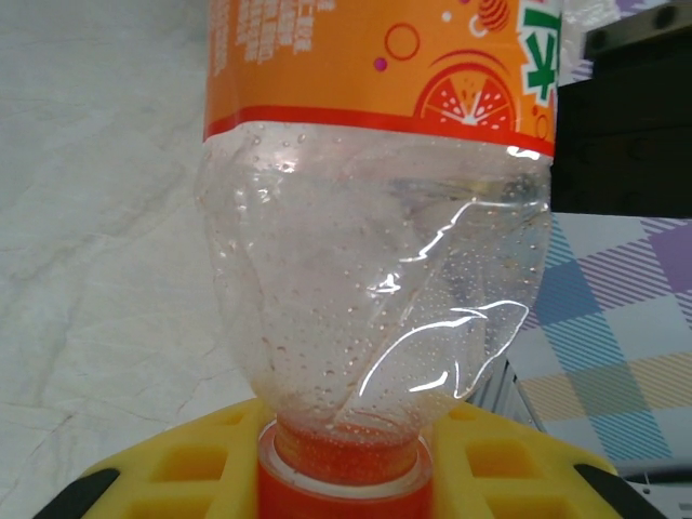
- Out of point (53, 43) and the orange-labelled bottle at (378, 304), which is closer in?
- the orange-labelled bottle at (378, 304)
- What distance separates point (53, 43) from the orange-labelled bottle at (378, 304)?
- 14.0 inches
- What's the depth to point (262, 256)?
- 2.6 inches
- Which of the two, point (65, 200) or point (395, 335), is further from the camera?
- point (65, 200)
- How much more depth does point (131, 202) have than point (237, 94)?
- 9.3 inches
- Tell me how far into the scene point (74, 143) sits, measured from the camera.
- 11.3 inches
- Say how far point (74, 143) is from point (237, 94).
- 11.1 inches
